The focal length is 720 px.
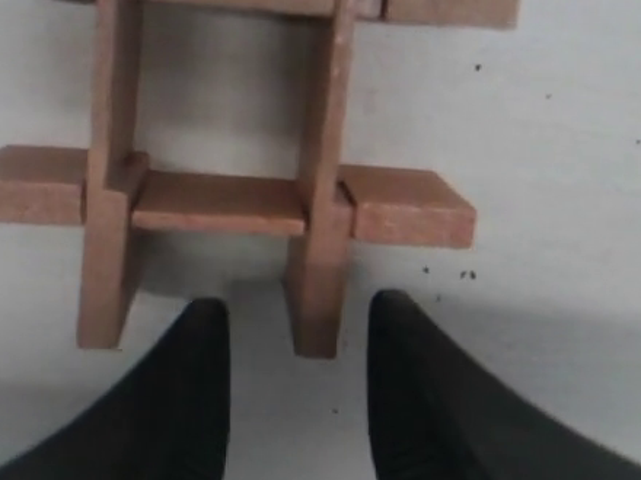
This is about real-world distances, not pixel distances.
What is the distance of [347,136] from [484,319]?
43 millimetres

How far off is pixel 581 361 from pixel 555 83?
53 mm

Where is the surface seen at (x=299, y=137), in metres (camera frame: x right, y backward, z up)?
(-0.004, -0.123, 0.018)

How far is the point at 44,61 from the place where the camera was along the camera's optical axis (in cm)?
11.5

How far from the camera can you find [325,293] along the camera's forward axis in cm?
10.7

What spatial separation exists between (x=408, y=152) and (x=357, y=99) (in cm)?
1.3

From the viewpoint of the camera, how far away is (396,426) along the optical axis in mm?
101

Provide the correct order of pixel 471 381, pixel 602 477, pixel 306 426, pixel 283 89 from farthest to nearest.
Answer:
pixel 306 426
pixel 283 89
pixel 471 381
pixel 602 477

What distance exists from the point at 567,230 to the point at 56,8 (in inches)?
3.80

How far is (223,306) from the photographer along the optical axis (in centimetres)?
11.1

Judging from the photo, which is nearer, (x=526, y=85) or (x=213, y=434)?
(x=213, y=434)

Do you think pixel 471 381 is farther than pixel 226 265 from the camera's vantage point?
No

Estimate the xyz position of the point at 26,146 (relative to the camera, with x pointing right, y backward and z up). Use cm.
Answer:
(-4.9, -11.7, 1.6)

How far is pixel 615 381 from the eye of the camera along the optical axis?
144 millimetres

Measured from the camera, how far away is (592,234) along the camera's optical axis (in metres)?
0.134

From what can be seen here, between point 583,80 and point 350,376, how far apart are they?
67 millimetres

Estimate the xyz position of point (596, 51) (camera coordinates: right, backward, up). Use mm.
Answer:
(47, -124, 32)

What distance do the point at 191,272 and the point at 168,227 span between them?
1.05 inches

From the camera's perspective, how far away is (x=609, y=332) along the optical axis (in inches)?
5.52

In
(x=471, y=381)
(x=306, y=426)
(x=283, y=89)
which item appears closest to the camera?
(x=471, y=381)

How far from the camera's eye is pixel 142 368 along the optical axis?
91 millimetres

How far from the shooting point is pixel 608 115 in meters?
0.127

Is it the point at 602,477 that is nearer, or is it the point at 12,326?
the point at 602,477
